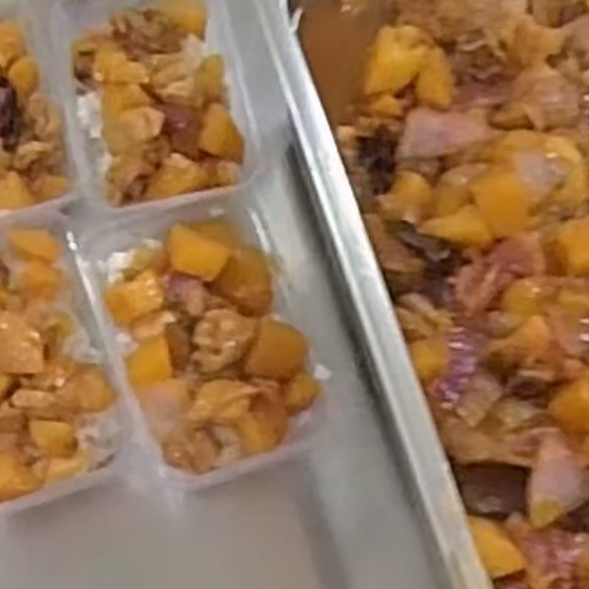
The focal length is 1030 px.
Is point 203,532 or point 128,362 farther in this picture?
point 203,532

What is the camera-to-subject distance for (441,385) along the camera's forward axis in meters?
0.512

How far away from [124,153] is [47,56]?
0.317ft

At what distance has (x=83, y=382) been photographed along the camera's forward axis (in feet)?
1.903

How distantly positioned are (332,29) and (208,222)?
13.5cm

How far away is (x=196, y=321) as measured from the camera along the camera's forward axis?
581 millimetres

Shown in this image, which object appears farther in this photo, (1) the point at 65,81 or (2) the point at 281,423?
(1) the point at 65,81

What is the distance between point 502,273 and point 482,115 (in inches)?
3.95

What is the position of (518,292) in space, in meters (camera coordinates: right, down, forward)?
(0.110, -0.001, 0.521)

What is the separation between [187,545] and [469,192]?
1.093 feet

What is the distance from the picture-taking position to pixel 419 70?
1.906ft

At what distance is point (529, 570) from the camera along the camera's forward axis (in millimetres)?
487

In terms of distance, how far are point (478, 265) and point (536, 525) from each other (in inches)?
5.14

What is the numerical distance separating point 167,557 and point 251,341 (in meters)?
0.218

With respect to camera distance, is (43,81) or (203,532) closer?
(43,81)

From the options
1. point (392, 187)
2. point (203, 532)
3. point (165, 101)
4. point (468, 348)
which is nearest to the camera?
point (468, 348)

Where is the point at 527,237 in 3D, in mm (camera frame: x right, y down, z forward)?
(115, -28, 525)

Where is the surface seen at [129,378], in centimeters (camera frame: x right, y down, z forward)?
(-9.3, 4.7, 57.4)

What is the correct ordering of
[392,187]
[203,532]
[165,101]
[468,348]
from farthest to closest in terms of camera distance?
[203,532] > [165,101] > [392,187] > [468,348]

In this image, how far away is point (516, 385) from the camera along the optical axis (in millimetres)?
507

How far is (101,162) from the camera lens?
641mm

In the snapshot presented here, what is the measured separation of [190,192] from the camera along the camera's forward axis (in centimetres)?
62.9

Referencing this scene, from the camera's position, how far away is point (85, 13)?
28.93 inches
